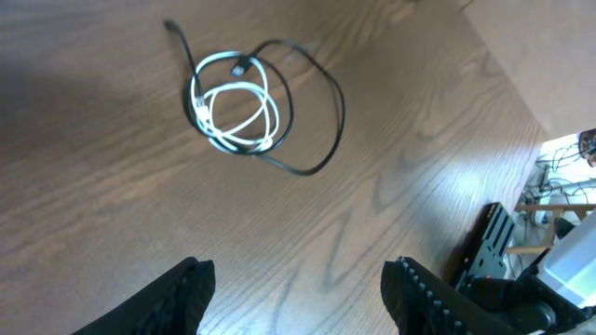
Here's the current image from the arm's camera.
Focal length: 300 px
The range from the camera to the spot at pixel (550, 75) is 69 cm.
From the lens, the spot at pixel (304, 53) is about 47 cm away.
The spot at pixel (102, 124) and the spot at pixel (271, 120) are 19 cm apart.
The spot at pixel (284, 106) lies at roughly 43 cm from the camera.
The 3D distance between the spot at pixel (349, 90) and the spot at pixel (550, 75) comes to 54 cm.
